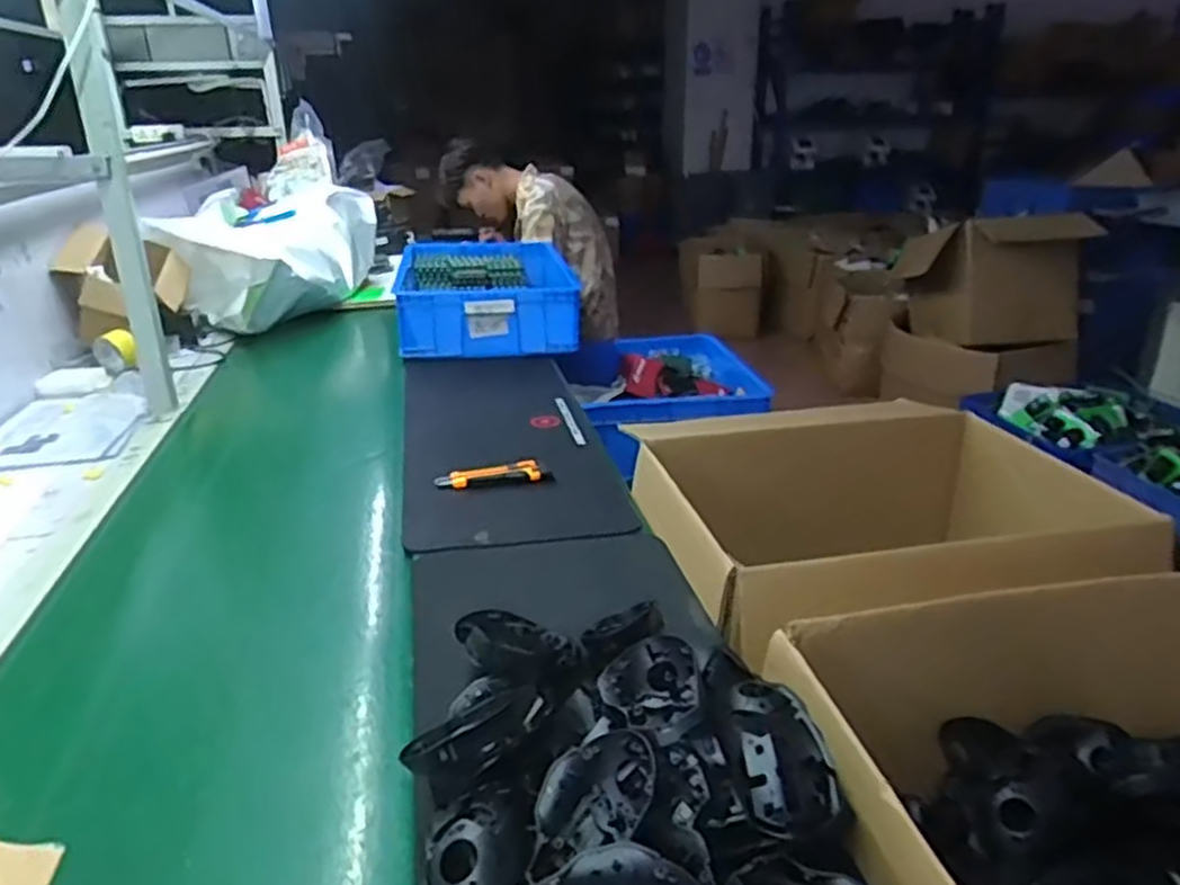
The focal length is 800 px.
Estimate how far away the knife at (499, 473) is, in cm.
112.6
